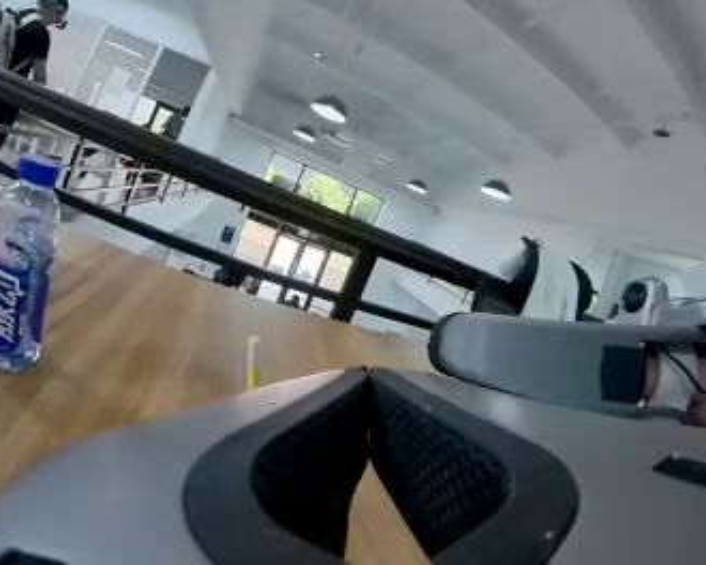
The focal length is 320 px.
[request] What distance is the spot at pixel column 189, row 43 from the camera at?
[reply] 3.75 m.
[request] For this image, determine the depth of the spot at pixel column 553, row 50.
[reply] 2.84 m.
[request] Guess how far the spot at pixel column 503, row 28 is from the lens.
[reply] 2.79 m.
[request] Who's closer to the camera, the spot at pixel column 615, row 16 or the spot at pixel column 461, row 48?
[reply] The spot at pixel column 615, row 16.
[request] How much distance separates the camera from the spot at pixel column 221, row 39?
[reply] 2.88 m.
